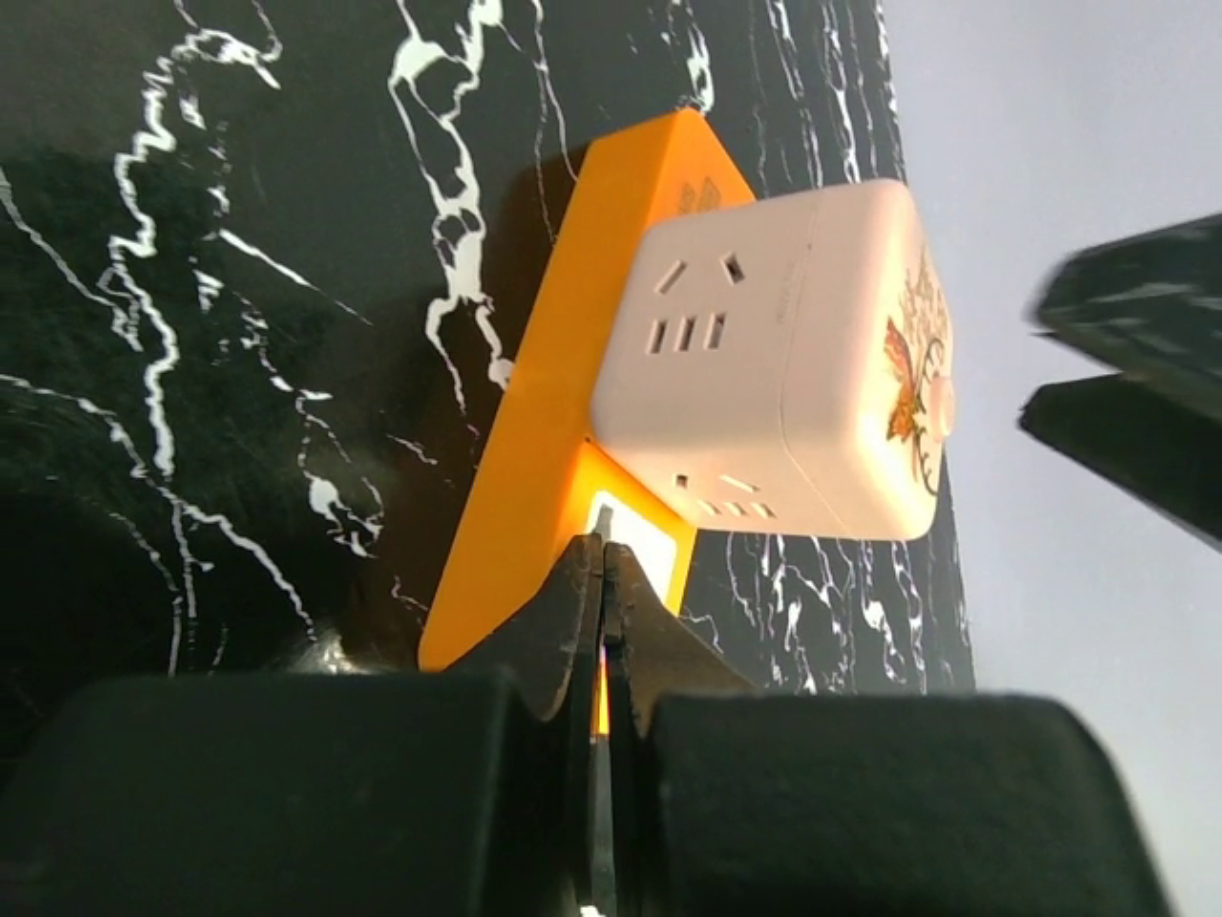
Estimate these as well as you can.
- Measure the width of the white block adapter from the image. Report lengths in centimeters. Reply in plain English.
- Maybe 7.2cm.
